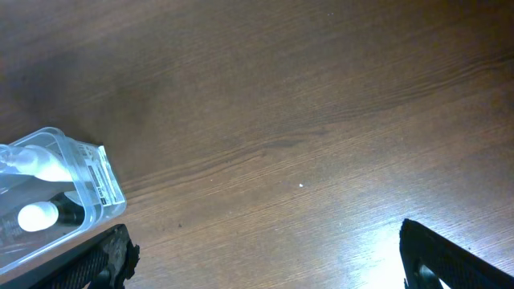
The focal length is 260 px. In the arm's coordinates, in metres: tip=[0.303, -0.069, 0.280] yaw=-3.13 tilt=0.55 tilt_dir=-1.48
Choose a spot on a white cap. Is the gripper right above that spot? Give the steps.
White cap: at (38, 215)
Where the gripper would land: (264, 191)
Offset right in the image: about -0.245 m
Offset up in the image: about -0.022 m
Image right, in the arm's axes = (cos(yaw), sin(yaw)) = (cos(-3.13), sin(-3.13)) = (-1.000, -0.012)
Image up, in the arm's axes = (-sin(yaw), cos(yaw)) = (0.012, -1.000)
Move = offset right * image right + offset up * image up = -0.245 * (-1.000, -0.012) + (-0.022) * (0.012, -1.000) = (0.245, 0.025) m
New position = tip + move = (0.303, -0.069) + (0.245, 0.025) = (0.548, -0.044) m
Distance to move = sqrt(0.245^2 + 0.025^2) = 0.246 m
Lined up (within 0.02 m)? 0.246 >= 0.02, so no
